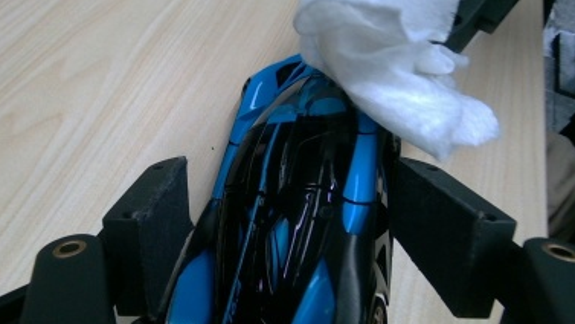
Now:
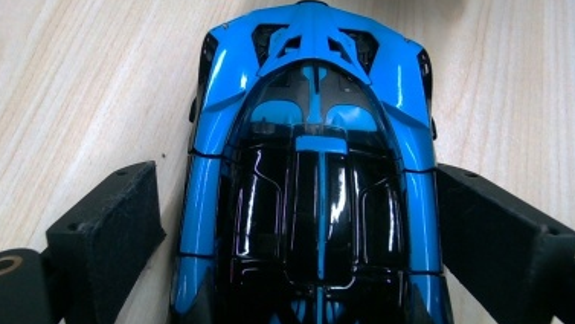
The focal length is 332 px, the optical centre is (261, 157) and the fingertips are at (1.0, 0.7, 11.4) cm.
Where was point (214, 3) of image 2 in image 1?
[258, 53]
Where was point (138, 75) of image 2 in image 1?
[200, 94]
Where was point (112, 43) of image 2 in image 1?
[184, 70]
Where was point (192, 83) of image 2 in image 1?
[237, 104]
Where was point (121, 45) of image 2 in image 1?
[191, 72]
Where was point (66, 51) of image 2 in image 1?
[153, 70]
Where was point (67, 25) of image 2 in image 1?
[155, 53]
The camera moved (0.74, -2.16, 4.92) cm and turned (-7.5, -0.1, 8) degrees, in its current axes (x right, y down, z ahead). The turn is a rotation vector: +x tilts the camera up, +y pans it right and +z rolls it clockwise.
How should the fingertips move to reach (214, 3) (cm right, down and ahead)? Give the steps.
In image 1: (258, 53)
Lens distortion: small
Corrected for the turn = (258, 53) rotated by (7.5, 0.1, -8) degrees = (240, 5)
Shift in x = 240 - 214 = 26 px
Pixels from centre = 240 - 261 = -21 px
Depth = (focal length * move right - pixels from centre * move ahead) / shift = (332 * 0.74 - (-21) * 4.92) / 26 = (245.68 - (-103.32)) / 26 = 349 / 26 = 13.4 cm
Right of the camera = (x - centre x) * depth / focal length = (214 - 261) * 13.4 / 332 = -1.9 cm
Down from the camera = (y - centre y) * depth / focal length = (3 - 157) * 13.4 / 332 = -6.2 cm
Offset = (right, down, depth) - fingertips = (-1.9, -6.2, 13.4) - (1.0, 0.7, 11.4) = (-2.9, -6.9, 2.0) cm
Between the fingers? no
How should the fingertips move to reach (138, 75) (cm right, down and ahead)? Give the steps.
In image 1: (200, 94)
Lens distortion: small
Corrected for the turn = (200, 94) rotated by (7.5, 0.1, -8) degrees = (187, 57)
Shift in x = 187 - 138 = 49 px
Pixels from centre = 187 - 261 = -74 px
Depth = (focal length * move right - pixels from centre * move ahead) / shift = (332 * 0.74 - (-74) * 4.92) / 49 = (245.68 - (-364.08)) / 49 = 609.76 / 49 = 12.4 cm
Right of the camera = (x - centre x) * depth / focal length = (138 - 261) * 12.4 / 332 = -4.6 cm
Down from the camera = (y - centre y) * depth / focal length = (75 - 157) * 12.4 / 332 = -3.1 cm
Offset = (right, down, depth) - fingertips = (-4.6, -3.1, 12.4) - (1.0, 0.7, 11.4) = (-5.6, -3.8, 1.0) cm
Between the fingers? no
